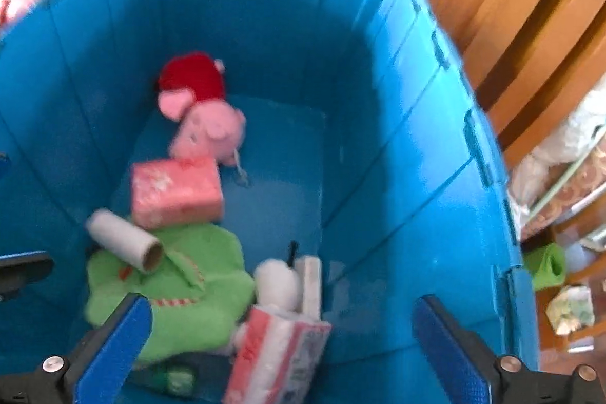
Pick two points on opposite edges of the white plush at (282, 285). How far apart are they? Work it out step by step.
True size: about 5.4 cm
Edges: (255, 285), (300, 285)
Apparent size = 300 - 255 = 45 px
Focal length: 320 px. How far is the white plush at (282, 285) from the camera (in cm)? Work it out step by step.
Distance from the camera = focal length * true size / apparent size = 320 * 5.4 / 45 = 38.4 cm
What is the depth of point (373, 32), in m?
0.39
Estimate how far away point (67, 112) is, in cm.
26.9
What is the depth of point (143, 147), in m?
0.46
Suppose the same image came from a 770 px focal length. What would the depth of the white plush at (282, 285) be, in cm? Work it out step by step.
Distance from the camera = focal length * true size / apparent size = 770 * 5.4 / 45 = 92.4 cm
